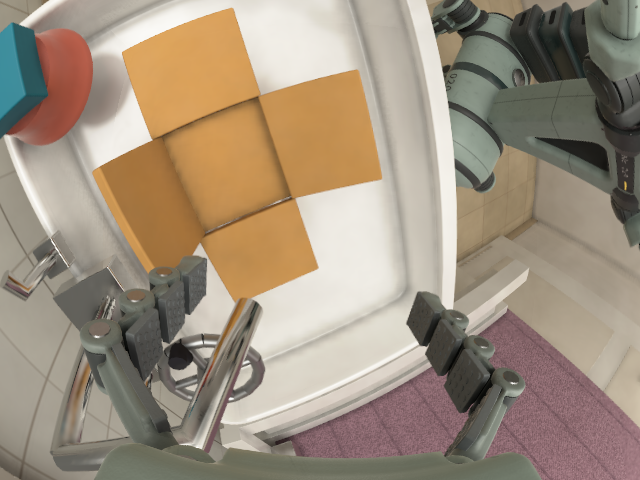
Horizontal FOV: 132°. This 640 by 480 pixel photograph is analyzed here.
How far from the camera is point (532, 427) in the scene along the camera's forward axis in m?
0.72

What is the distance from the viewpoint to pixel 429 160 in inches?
13.25

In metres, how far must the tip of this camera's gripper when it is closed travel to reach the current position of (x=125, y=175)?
0.16

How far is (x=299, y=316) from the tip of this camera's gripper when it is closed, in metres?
0.39

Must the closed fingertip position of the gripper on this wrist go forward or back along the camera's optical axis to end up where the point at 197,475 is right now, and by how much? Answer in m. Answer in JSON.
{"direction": "back", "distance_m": 0.119}

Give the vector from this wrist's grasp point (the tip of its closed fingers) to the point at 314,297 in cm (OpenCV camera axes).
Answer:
(-0.6, 7.7, 36.0)

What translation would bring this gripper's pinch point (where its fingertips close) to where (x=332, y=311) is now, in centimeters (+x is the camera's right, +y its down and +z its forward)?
(2.9, 11.3, 39.1)

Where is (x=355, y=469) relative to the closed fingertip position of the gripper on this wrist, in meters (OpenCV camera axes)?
(0.010, 0.012, -0.109)

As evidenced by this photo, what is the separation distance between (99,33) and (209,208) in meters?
0.30

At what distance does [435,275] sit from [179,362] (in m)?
0.40

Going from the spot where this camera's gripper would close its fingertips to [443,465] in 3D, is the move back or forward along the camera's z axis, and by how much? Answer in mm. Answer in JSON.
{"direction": "back", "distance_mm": 110}

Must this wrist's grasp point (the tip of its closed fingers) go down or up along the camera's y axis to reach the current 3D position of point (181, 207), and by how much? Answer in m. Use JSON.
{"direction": "up", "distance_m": 0.060}

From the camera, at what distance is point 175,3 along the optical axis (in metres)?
0.23

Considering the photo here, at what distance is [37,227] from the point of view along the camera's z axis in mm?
438

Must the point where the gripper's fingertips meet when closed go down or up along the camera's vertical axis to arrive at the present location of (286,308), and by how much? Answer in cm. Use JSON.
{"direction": "down", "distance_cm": 9.6}

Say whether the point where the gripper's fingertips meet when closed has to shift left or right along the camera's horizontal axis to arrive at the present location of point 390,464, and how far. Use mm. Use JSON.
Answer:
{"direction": "right", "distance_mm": 17}

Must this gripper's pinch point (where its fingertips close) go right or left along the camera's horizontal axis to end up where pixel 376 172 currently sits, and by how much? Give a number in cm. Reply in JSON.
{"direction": "right", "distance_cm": 5.9}

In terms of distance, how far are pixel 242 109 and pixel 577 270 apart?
2240 mm

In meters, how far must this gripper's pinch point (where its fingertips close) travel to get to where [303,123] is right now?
0.17

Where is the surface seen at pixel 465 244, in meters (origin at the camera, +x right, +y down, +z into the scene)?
(1.018, 0.031, 1.755)
